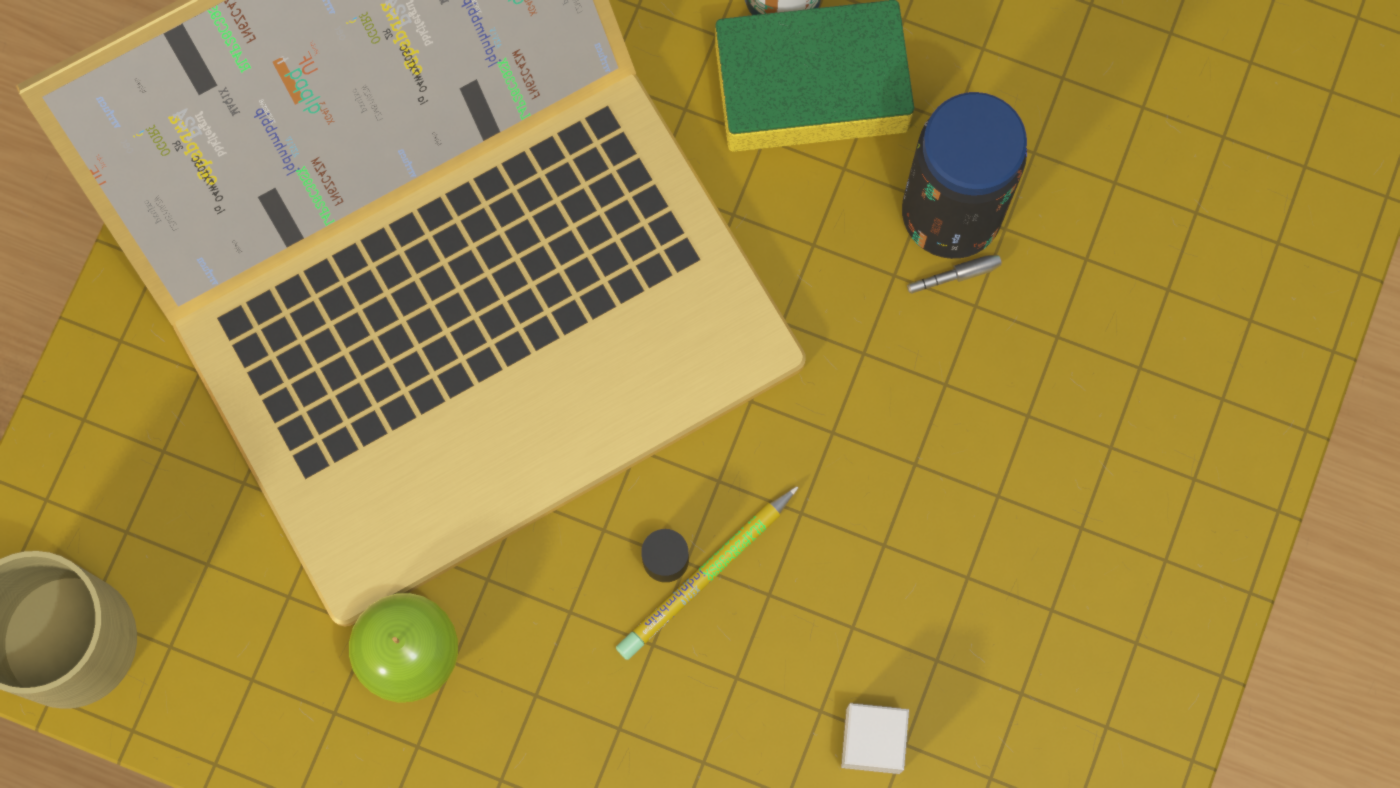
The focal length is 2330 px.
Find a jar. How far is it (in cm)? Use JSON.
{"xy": [964, 175], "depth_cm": 125.9}
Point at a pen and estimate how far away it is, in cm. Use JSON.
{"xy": [703, 576], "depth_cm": 133.2}
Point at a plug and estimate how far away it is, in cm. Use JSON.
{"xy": [958, 273], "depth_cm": 137.3}
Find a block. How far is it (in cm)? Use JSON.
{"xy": [875, 738], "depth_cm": 128.7}
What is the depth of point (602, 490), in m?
1.354
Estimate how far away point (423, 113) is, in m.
1.348
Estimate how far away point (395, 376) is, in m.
1.357
